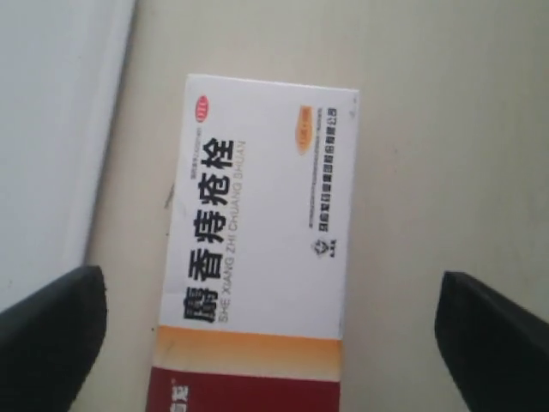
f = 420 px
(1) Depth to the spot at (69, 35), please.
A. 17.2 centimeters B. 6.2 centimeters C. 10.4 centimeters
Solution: A
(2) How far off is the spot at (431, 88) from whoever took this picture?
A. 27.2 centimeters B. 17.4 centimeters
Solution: B
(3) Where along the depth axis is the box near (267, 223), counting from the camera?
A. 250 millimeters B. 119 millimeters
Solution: B
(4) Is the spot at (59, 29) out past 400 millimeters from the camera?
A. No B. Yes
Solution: A
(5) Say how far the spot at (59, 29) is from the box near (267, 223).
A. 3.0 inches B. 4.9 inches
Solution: B
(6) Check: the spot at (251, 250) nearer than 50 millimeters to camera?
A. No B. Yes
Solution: A
